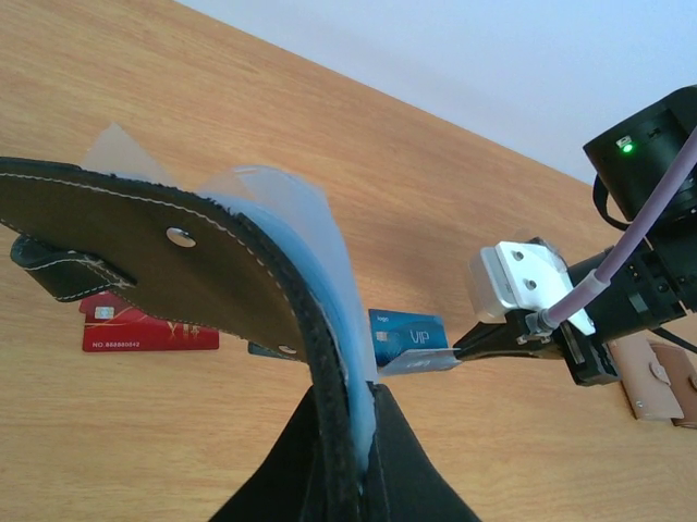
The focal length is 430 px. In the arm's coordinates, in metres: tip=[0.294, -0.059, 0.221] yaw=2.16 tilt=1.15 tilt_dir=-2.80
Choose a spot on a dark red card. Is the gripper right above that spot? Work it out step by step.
Dark red card: pixel (117, 326)
Going straight down, the gripper lands at: (175, 501)
Error right in the picture ≈ -0.062 m
Error up in the picture ≈ 0.097 m
Picture right, in the arm's axes = (cos(yaw), sin(yaw)) = (cos(2.16), sin(2.16)) = (-0.556, 0.831)
Picture up, in the arm's axes = (-sin(yaw), cos(yaw)) = (-0.831, -0.556)
Move = error right × picture right + error up × picture up = -0.062 × (-0.556, 0.831) + 0.097 × (-0.831, -0.556) = (-0.046, -0.105) m
Goal = tip + move = (0.294, -0.059) + (-0.046, -0.105) = (0.248, -0.164) m
Length of the move = √((-0.046)² + (-0.105)²) = 0.115 m
Lined up (within 0.02 m)? 0.115 ≥ 0.02, so no
